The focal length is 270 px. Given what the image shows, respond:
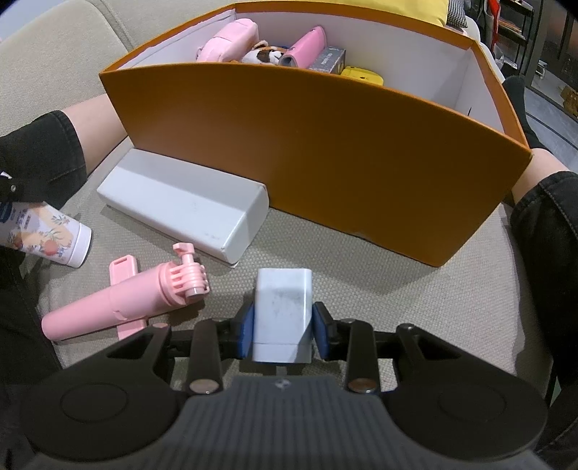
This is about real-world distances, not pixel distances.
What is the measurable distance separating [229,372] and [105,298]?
3.88 inches

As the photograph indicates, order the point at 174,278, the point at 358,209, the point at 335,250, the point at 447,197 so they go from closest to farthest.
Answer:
1. the point at 447,197
2. the point at 174,278
3. the point at 358,209
4. the point at 335,250

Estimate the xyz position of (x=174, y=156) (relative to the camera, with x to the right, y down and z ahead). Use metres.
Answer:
(-0.092, -0.074, 0.208)

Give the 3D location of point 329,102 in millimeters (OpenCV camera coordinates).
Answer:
(21, -65, 112)

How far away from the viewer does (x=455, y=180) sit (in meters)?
0.11

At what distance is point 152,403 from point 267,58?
0.31m

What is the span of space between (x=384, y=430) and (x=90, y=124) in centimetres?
37.7

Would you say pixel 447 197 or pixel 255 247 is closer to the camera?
pixel 447 197

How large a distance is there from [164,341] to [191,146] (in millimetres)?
154

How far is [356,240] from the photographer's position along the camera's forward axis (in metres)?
0.20

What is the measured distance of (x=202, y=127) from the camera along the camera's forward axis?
6.46 inches

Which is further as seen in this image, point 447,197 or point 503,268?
point 503,268

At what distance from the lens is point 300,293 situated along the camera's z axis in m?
0.14

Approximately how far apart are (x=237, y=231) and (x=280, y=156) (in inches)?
2.19

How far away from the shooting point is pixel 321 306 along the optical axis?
129mm

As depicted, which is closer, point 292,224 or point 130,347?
point 130,347

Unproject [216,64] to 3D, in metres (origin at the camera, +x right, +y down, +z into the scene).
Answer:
(-0.035, -0.093, 0.115)

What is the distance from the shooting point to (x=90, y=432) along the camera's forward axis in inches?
1.29

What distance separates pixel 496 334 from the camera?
0.490ft

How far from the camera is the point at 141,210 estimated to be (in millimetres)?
189

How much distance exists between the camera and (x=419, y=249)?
0.561 ft

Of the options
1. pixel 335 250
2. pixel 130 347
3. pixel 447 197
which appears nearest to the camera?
pixel 130 347

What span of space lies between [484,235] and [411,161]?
141 mm
